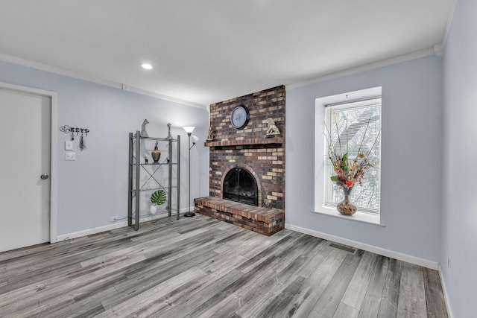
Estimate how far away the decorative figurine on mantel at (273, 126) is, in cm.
348.6
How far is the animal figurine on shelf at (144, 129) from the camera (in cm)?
364.1
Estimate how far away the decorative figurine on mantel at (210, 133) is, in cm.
455.5
